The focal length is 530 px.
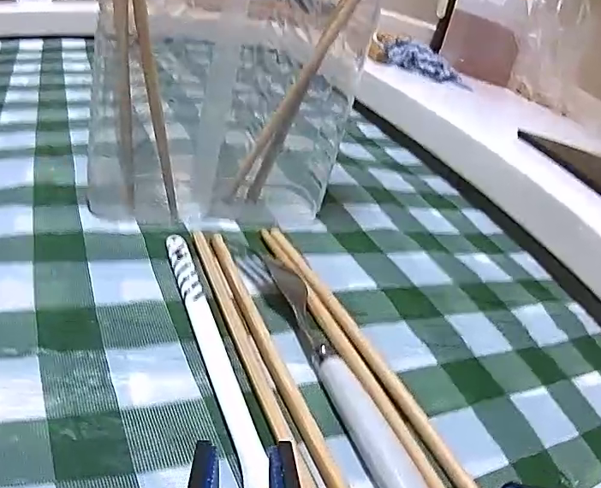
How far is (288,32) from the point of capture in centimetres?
25.4

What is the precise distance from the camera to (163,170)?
0.273 metres

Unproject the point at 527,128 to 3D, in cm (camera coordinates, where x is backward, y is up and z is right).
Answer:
(-57.0, 14.2, 26.6)

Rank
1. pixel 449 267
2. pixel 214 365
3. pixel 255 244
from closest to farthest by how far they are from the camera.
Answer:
pixel 214 365 → pixel 255 244 → pixel 449 267

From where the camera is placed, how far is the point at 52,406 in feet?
0.533

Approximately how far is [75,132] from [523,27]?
77.4 centimetres

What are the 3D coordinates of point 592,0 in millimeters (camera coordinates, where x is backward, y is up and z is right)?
(-860, 508, 587)

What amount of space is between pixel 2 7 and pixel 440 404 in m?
0.741

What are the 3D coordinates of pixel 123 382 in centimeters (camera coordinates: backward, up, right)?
(-18.1, -5.0, -6.5)

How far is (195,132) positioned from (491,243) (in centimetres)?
23.5

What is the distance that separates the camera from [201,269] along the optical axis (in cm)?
25.3

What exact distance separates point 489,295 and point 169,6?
0.241 meters

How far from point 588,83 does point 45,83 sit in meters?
0.941

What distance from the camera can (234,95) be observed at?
26.5cm

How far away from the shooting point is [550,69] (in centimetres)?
81.6

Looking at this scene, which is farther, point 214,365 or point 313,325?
point 313,325

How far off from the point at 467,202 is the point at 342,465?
31.5 centimetres

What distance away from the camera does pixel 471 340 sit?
263mm

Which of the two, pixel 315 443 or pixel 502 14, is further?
pixel 502 14

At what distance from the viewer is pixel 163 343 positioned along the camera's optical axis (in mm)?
204

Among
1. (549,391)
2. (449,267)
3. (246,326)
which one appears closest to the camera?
(246,326)

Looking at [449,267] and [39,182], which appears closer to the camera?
[39,182]

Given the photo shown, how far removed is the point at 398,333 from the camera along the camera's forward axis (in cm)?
25.1
